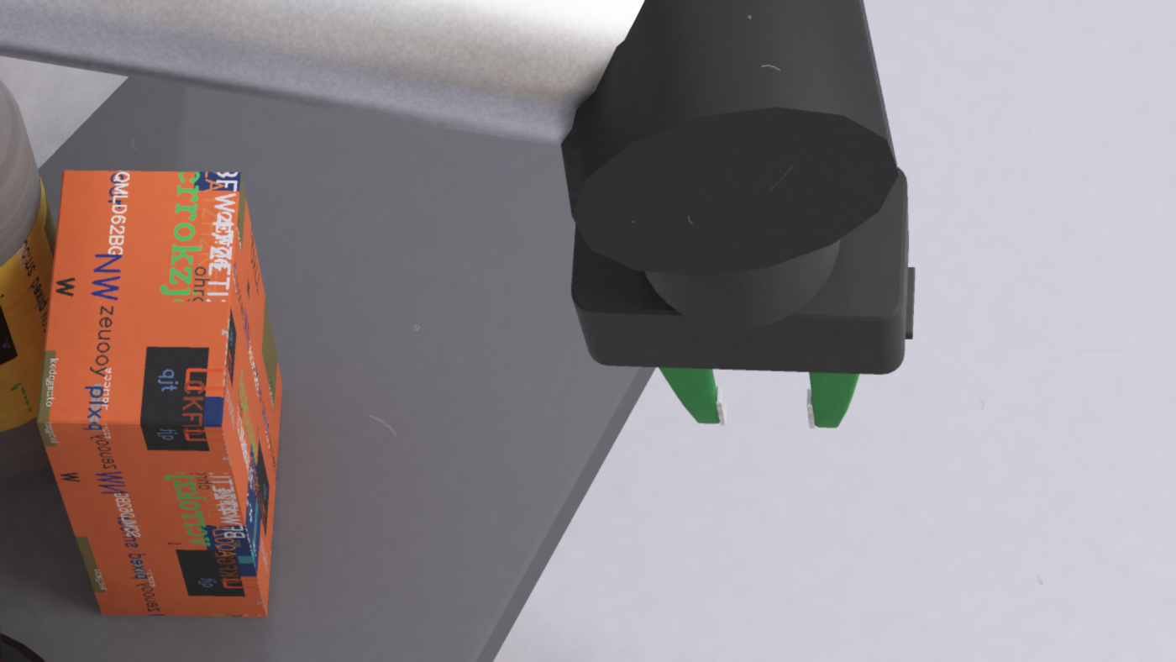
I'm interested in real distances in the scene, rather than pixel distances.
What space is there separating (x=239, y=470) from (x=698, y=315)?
1.080 feet

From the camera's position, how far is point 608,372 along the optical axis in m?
1.350

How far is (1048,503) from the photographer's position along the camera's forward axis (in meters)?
2.061

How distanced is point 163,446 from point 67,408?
0.035m

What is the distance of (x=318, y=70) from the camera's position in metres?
0.776

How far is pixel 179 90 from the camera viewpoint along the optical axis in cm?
141.1

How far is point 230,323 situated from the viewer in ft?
3.872

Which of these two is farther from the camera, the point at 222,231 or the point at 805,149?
the point at 222,231

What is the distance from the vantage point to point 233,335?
3.905ft

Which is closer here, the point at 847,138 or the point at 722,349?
the point at 847,138

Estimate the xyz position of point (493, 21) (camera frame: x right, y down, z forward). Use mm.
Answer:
(-21, -69, 775)

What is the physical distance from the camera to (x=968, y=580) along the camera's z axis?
203.9 centimetres

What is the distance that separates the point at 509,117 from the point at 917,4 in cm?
146.0

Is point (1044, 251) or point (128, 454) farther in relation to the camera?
point (1044, 251)

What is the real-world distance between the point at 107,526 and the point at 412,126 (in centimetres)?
24.7

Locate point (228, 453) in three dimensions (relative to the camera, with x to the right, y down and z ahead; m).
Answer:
(-0.121, 0.041, 1.178)

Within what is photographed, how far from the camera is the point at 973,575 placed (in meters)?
2.041
